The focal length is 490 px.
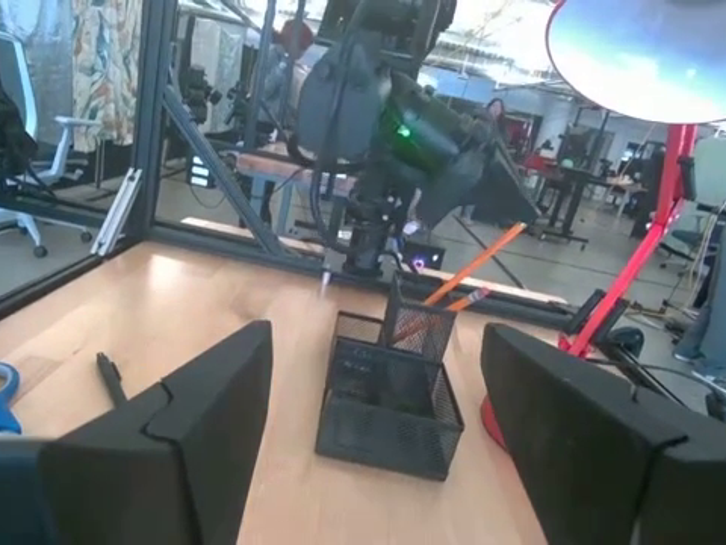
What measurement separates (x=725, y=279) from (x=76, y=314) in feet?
11.965

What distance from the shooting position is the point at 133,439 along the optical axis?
0.191 feet

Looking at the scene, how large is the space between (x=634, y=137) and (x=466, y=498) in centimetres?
468.5

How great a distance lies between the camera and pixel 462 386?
1.836 feet

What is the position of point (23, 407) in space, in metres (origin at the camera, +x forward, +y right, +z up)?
(0.351, -0.258, -0.103)

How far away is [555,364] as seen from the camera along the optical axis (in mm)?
86

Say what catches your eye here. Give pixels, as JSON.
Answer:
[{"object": "pencil", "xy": [471, 268]}]

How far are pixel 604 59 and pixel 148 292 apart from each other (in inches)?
20.68

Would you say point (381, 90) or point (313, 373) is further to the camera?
point (313, 373)

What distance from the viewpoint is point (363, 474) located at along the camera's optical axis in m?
0.385

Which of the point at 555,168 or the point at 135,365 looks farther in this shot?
the point at 555,168

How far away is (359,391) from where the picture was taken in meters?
0.487

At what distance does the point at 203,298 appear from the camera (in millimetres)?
617

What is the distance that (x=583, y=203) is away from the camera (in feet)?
14.799

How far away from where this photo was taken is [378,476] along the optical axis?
1.271 feet

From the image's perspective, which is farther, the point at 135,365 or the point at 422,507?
the point at 135,365

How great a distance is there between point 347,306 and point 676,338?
3932mm

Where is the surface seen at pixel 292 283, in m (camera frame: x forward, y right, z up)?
(0.741, -0.108, -0.017)
